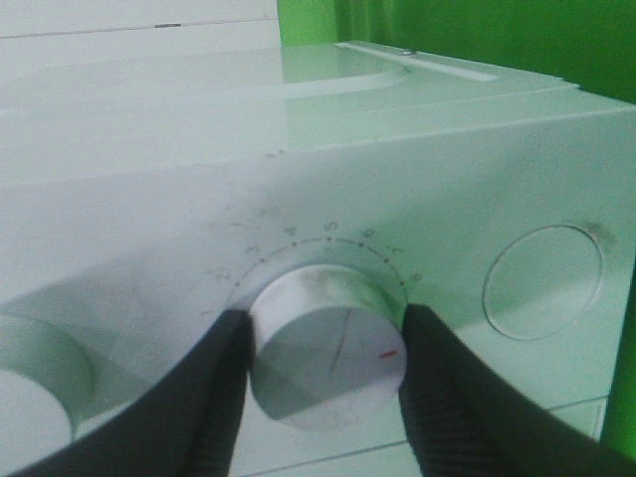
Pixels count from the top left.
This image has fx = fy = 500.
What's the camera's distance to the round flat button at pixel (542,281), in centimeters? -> 13.5 cm
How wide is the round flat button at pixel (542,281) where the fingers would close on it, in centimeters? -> 3.5 cm
